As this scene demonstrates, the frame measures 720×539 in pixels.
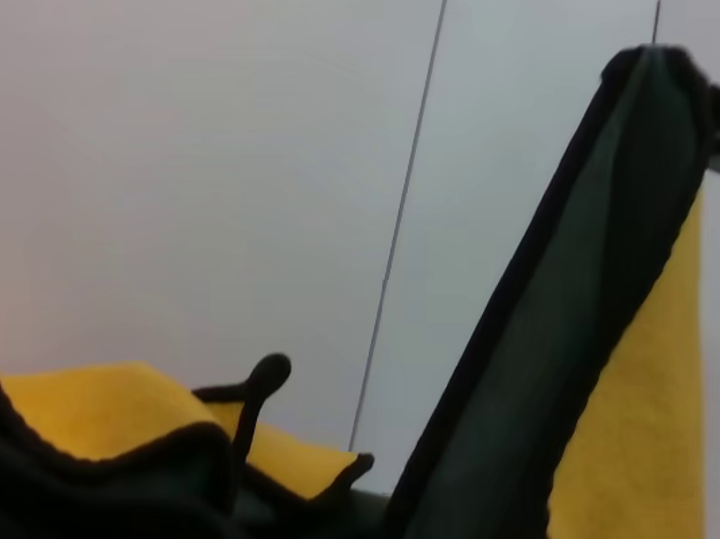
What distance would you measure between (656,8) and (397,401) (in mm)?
726

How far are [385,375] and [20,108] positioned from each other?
33.0 cm

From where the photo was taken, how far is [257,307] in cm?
57.2

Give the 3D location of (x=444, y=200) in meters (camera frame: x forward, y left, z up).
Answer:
(0.726, -0.075, 0.061)

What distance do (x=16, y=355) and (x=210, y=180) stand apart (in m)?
0.167

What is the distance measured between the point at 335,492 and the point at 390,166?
35.1 centimetres

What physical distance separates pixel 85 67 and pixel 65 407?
226 mm

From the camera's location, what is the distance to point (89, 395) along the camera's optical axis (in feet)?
1.229

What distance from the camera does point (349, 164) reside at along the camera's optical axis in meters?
0.646

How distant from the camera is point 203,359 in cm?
54.0

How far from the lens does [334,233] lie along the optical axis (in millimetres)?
628

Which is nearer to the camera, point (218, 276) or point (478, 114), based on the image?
point (218, 276)

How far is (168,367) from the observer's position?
1.715ft

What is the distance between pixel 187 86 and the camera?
545mm

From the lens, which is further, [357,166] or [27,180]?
[357,166]

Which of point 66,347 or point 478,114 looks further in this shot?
point 478,114

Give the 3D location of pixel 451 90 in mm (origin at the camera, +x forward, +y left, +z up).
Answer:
(749, -84, 164)

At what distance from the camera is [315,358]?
0.604 metres

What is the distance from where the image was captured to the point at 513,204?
0.806 metres

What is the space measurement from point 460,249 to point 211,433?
17.55 inches

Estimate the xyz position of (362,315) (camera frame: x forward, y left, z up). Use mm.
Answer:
(641, -2, -36)
